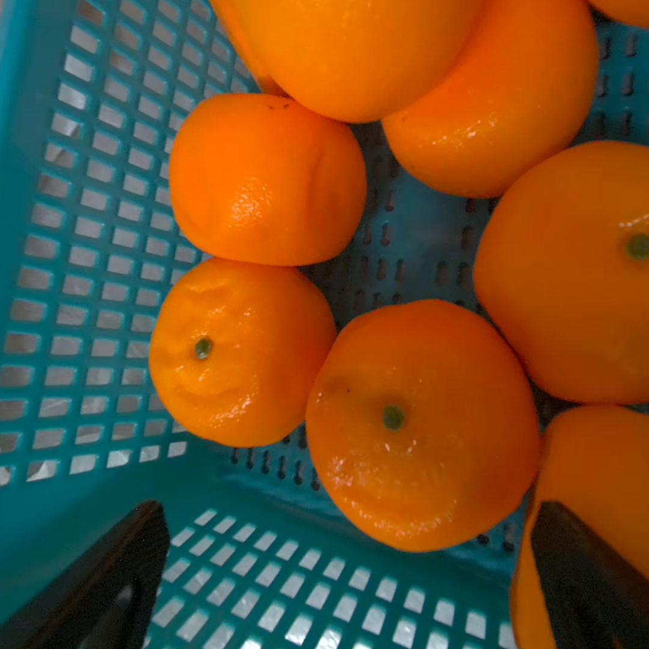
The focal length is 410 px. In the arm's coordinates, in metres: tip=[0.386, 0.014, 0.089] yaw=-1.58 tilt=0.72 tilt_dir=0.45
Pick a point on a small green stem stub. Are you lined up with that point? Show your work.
Small green stem stub: pixel (393, 413)
Spot straight below the gripper: (374, 502)
Gap right in the picture: about 0.006 m
Gap up in the picture: about 0.023 m
Picture right, in the arm's axes = (cos(yaw), sin(yaw)) = (cos(-1.58), sin(-1.58)) = (-0.009, -1.000)
Picture up, in the arm's axes = (-sin(yaw), cos(yaw)) = (1.000, -0.009)
Move = gap right * picture right + gap up * picture up = 0.006 * (-0.009, -1.000) + 0.023 * (1.000, -0.009) = (0.023, -0.006) m
Target = tip + move = (0.386, 0.014) + (0.023, -0.006) = (0.409, 0.008) m
Distance to move = sqrt(0.023^2 + (-0.006)^2) = 0.024 m
Lined up (within 0.02 m)? 0.024 >= 0.02, so no
